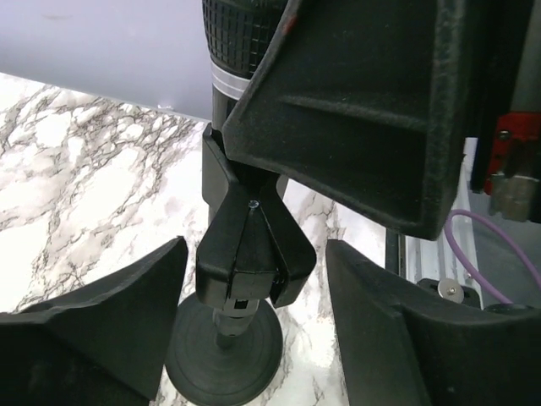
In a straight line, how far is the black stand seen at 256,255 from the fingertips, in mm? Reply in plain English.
roughly 39 millimeters
